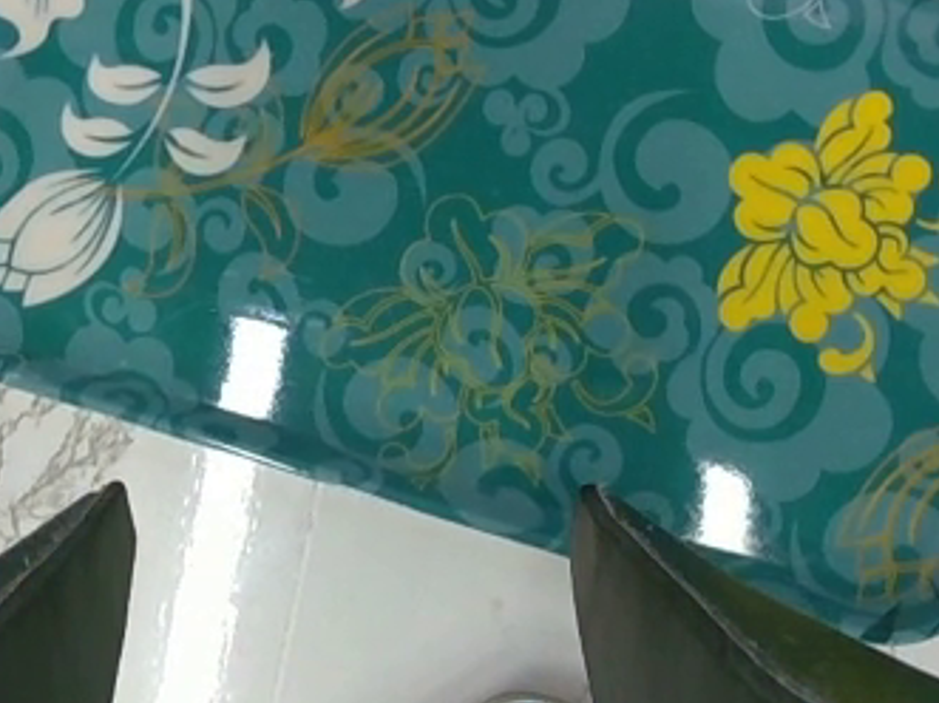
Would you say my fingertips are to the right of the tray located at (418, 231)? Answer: No
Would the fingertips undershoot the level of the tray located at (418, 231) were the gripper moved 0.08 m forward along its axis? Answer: Yes
